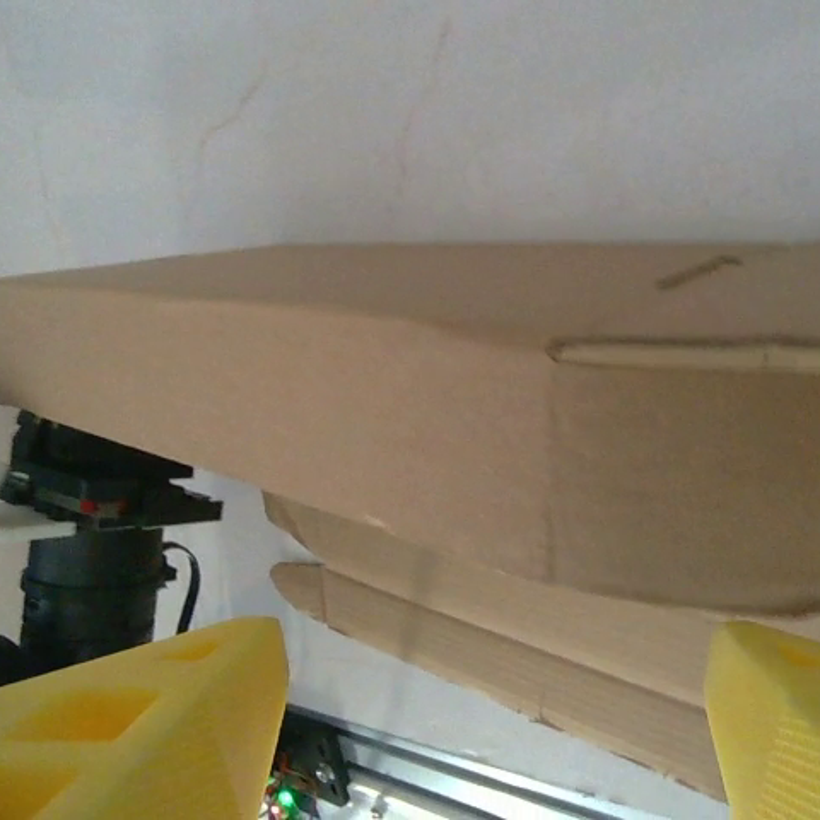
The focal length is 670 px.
Seen from the gripper's frame, the fingertips reach the cardboard at column 598, row 667 by moving 2.1 in to the right, 7.8 in down and 7.0 in forward.
